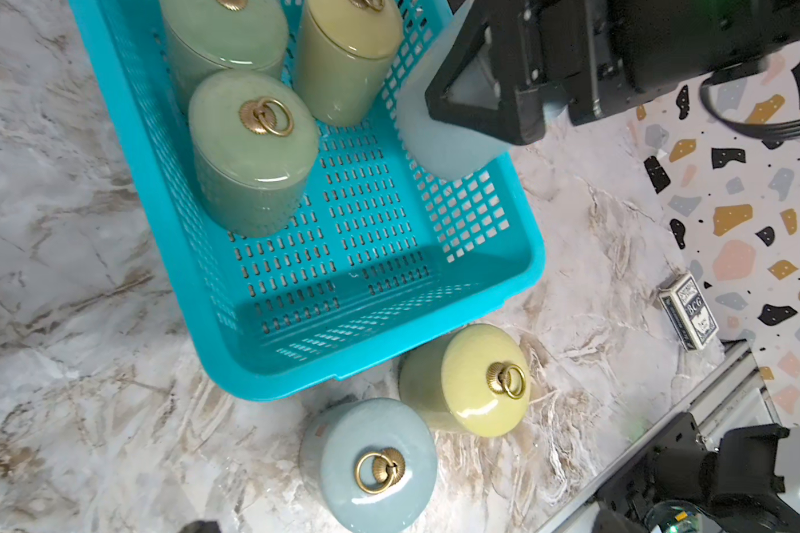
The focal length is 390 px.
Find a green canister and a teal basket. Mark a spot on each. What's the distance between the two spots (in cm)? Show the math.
Green canister: at (226, 23), depth: about 24.7 cm
Teal basket: at (401, 254), depth: about 37.5 cm
Gap across the image: about 16.3 cm
Depth gap = 37.5 - 24.7 = 12.8 cm
Distance = sqrt(gap across the image^2 + depth gap^2) = sqrt(16.3^2 + 12.8^2) = 20.7 cm
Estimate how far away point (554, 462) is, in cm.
41.5
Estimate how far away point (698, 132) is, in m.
0.585
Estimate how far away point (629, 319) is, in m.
0.512
